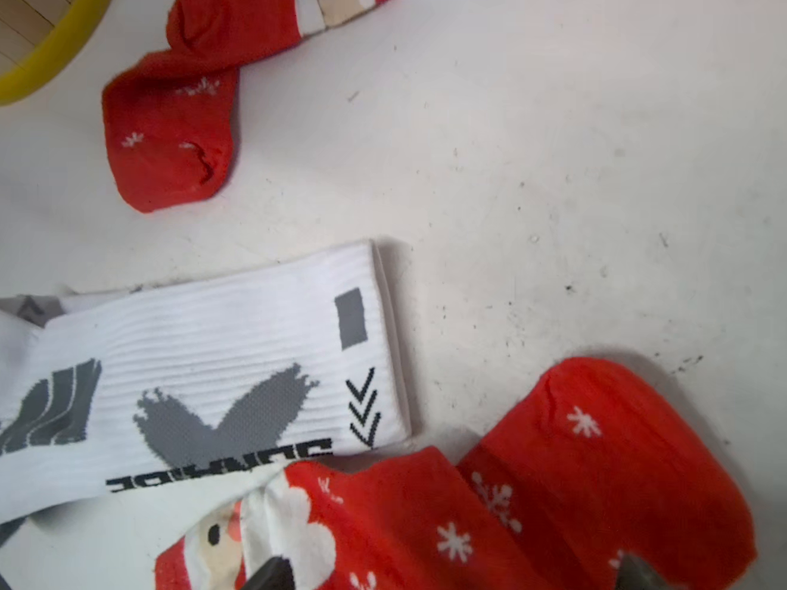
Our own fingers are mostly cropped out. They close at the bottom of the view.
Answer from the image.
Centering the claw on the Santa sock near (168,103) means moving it 7 inches left and 4 inches up.
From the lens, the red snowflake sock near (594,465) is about 5 inches away.
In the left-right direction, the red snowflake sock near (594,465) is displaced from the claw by 2 inches right.
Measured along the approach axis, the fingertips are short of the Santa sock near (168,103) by 8 inches.
